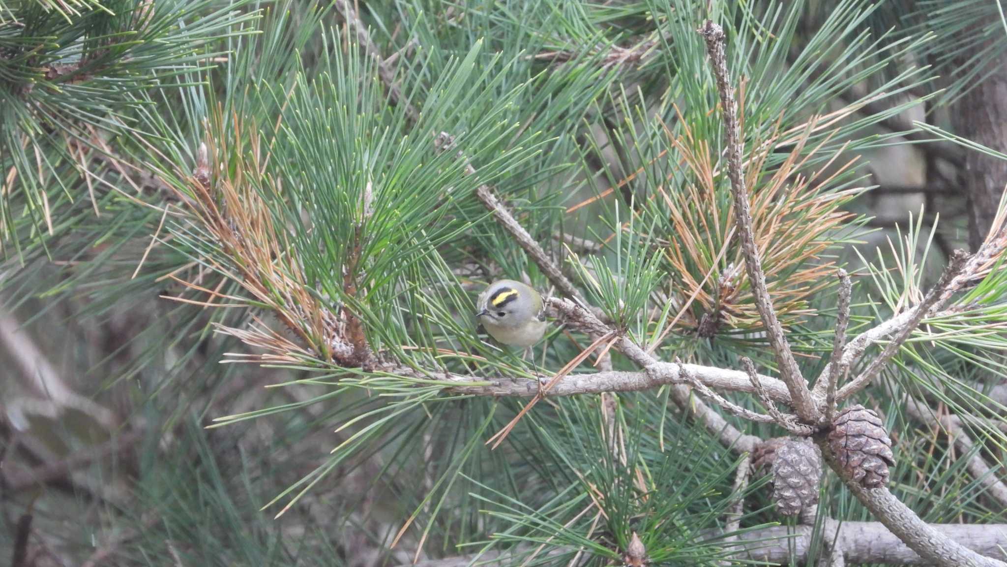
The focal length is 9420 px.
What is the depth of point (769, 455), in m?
6.10
